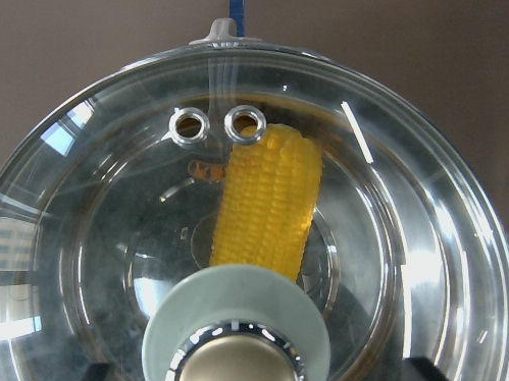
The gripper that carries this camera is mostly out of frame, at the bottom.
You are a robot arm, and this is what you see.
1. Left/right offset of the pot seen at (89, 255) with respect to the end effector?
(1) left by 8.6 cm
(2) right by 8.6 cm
(1)
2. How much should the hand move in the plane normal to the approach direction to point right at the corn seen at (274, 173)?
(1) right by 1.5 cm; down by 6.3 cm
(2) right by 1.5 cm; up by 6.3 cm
(2)
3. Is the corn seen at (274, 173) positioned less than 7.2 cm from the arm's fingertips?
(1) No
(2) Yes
(1)
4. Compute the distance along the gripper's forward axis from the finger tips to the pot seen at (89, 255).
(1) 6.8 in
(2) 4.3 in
(2)
